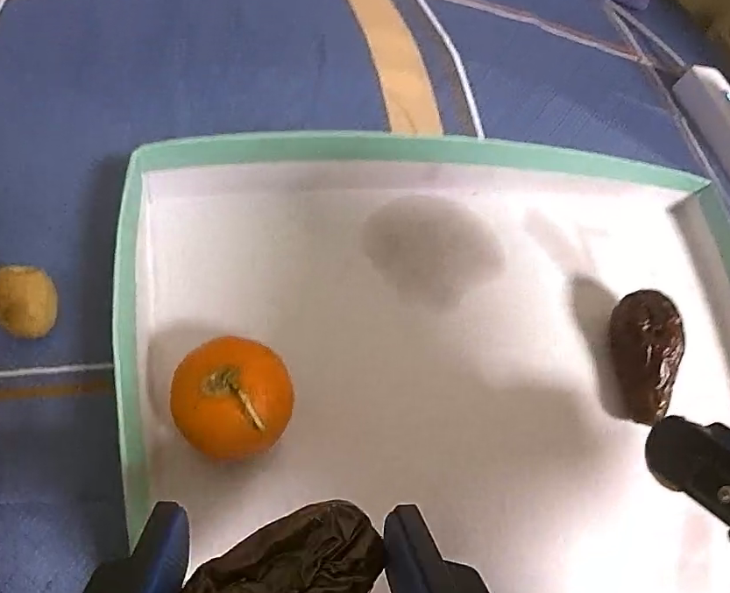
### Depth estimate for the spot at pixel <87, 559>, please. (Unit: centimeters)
13.4 cm

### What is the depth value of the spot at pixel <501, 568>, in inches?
6.6 in

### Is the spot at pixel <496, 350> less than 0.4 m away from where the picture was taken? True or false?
true

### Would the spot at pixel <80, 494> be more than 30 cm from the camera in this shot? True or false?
false

